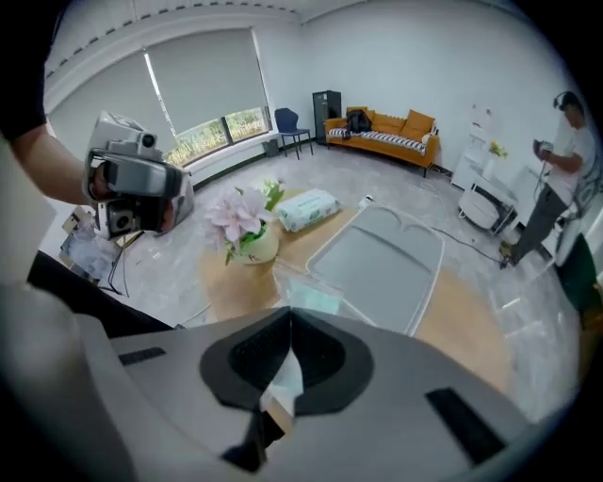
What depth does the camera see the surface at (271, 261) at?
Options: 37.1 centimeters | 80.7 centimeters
37.1 centimeters
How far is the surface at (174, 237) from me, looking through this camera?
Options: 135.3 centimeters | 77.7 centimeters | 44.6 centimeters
135.3 centimeters
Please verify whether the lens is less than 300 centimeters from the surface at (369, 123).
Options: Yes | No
Yes
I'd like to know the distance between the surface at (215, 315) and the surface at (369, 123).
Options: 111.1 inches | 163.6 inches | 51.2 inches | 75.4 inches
111.1 inches
